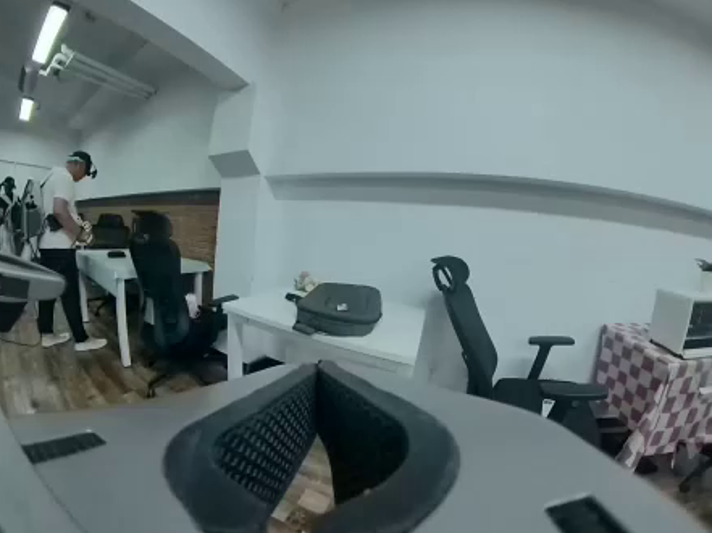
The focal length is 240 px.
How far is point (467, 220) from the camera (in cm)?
127.5
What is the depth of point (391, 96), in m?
1.302
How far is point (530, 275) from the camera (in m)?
1.114
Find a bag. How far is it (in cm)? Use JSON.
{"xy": [326, 312], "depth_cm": 82.1}
